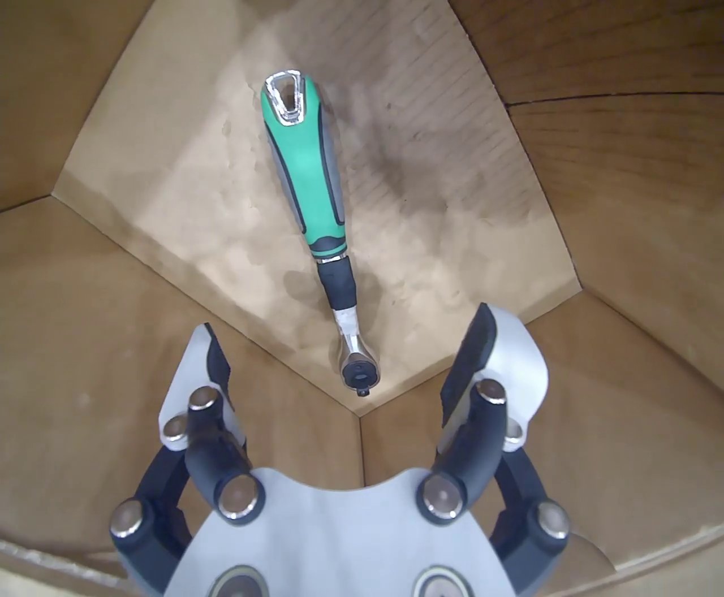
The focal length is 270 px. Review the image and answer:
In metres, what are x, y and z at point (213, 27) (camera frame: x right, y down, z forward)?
(-0.067, -0.130, 0.121)

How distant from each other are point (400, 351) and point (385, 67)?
19.7cm

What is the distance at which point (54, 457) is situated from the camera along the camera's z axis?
0.338 feet

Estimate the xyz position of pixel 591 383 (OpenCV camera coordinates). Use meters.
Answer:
(0.151, 0.055, 0.165)

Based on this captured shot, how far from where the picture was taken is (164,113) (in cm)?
13.8

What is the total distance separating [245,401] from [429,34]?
0.787ft

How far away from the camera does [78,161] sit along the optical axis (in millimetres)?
146

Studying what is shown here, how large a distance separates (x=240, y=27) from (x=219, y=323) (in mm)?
179

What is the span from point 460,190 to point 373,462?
0.747ft

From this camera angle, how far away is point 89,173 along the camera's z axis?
0.150 metres

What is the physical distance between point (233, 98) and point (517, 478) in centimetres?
20.0

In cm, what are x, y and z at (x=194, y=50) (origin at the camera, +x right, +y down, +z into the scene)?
(-7.8, -12.2, 12.5)

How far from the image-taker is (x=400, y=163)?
0.520 feet

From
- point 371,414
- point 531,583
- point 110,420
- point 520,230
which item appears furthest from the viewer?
point 371,414

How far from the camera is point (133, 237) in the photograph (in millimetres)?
171

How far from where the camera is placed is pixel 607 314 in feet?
0.604

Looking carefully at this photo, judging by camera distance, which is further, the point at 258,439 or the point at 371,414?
the point at 371,414

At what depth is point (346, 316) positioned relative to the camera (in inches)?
7.31

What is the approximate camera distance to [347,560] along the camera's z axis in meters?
0.060

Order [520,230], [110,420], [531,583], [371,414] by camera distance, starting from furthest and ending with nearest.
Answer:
[371,414] → [520,230] → [110,420] → [531,583]

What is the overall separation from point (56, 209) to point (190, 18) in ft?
0.436
